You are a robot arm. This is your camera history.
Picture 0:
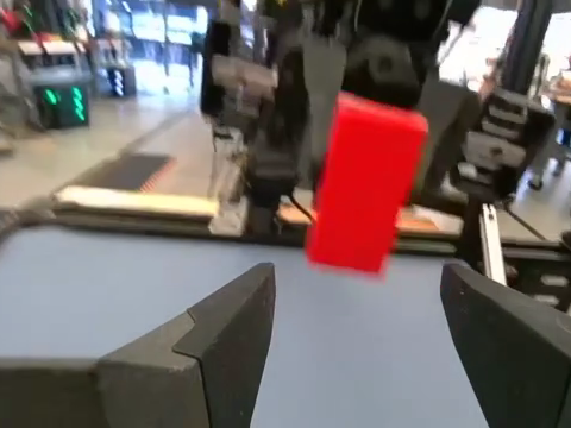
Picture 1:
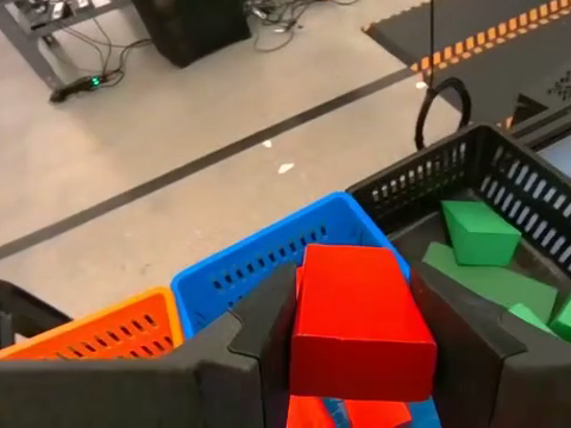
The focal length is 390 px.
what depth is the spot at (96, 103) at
207.8 centimetres.
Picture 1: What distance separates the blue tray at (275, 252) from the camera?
22.8 centimetres.
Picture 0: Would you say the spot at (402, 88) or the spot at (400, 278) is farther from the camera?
The spot at (400, 278).
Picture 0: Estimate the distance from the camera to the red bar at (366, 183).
13.3 centimetres.
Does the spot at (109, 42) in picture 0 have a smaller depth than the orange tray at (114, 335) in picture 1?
No.
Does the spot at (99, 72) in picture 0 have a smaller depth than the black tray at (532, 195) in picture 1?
No.
